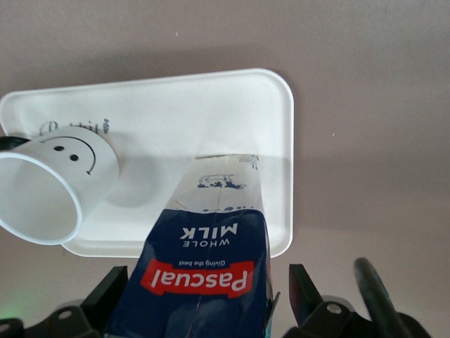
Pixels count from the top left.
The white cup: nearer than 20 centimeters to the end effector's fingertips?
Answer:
yes
